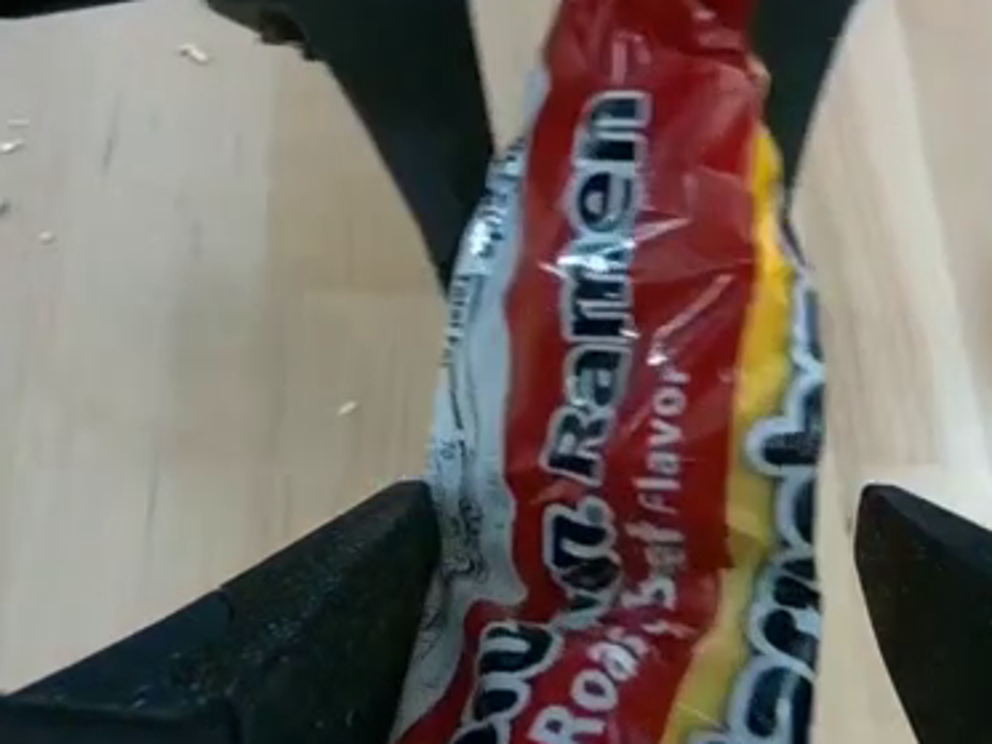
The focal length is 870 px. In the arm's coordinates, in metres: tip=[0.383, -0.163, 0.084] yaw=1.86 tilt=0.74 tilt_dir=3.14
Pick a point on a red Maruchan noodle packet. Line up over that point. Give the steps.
Red Maruchan noodle packet: at (606, 716)
Where the gripper would land: (637, 516)
Offset right in the image ≈ -0.011 m
Offset up in the image ≈ -0.023 m
Image right, in the arm's axes = (cos(yaw), sin(yaw)) = (cos(1.86), sin(1.86)) = (-0.285, 0.958)
Image up, in the arm's axes = (-sin(yaw), cos(yaw)) = (-0.958, -0.285)
Move = offset right * image right + offset up * image up = -0.011 * (-0.285, 0.958) + (-0.023) * (-0.958, -0.285) = (0.025, -0.004) m
Target = tip + move = (0.383, -0.163) + (0.025, -0.004) = (0.408, -0.167) m
Length of the move = sqrt(0.025^2 + (-0.004)^2) = 0.025 m
Lined up to begin with (within 0.02 m)? 0.025 >= 0.02, so no
